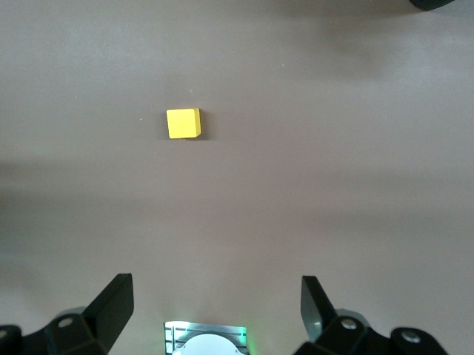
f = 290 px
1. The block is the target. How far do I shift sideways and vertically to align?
left 7.9 cm / up 12.2 cm
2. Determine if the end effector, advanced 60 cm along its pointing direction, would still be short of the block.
no
